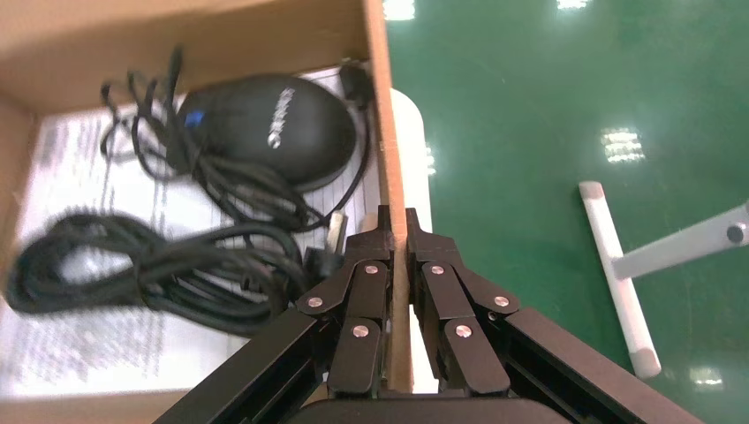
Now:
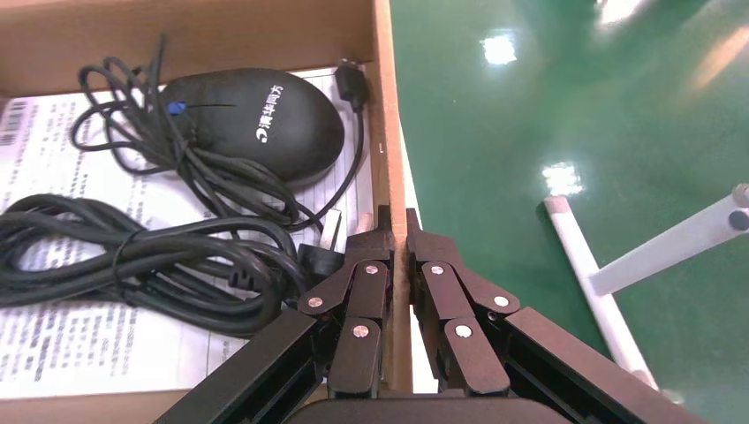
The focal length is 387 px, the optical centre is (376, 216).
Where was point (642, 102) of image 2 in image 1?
[702, 85]
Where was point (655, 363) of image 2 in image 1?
[663, 345]
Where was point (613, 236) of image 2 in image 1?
[645, 223]
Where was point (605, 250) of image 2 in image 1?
[636, 235]
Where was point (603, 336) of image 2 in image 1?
[618, 317]
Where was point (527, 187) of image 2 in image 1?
[564, 171]
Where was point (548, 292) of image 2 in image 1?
[571, 272]
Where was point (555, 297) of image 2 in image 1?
[577, 276]
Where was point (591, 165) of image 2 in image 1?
[633, 151]
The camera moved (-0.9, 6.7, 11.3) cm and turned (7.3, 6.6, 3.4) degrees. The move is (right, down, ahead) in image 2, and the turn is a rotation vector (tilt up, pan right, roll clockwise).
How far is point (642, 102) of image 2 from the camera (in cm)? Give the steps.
In image 1: (702, 85)
Lens distortion: small
With the camera's turn undone = (702, 85) rotated by (-7.3, -6.6, -3.4) degrees = (617, 131)
Disparity in y = 131 - 102 = 29 px
Pixels from centre = 131 - 216 = -85 px
Depth = (focal length * move down - pixels from centre * move ahead) / disparity = (387 * 6.7 - (-85) * 11.3) / 29 = (2592.9 - (-960.5)) / 29 = 3553.4 / 29 = 122.5 cm
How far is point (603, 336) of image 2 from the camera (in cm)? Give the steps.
In image 1: (618, 317)
Lens distortion: small
With the camera's turn undone = (618, 317) rotated by (-7.3, -6.6, -3.4) degrees = (574, 350)
Disparity in x = 574 - 603 = -29 px
Pixels from centre = 574 - 376 = 198 px
Depth = (focal length * move right - pixels from centre * move ahead) / disparity = (387 * (-0.9) - 198 * 11.3) / (-29) = (-348.3 - 2237.4) / (-29) = -2585.7 / (-29) = 89.2 cm
